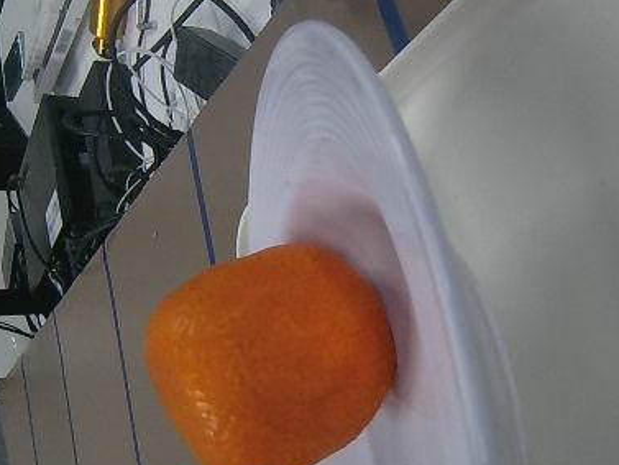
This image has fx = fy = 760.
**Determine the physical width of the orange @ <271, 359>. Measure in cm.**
6.8 cm

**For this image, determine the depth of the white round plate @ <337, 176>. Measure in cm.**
21.7 cm

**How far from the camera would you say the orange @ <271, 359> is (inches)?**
8.1 in

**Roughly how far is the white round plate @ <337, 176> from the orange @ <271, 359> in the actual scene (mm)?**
55 mm

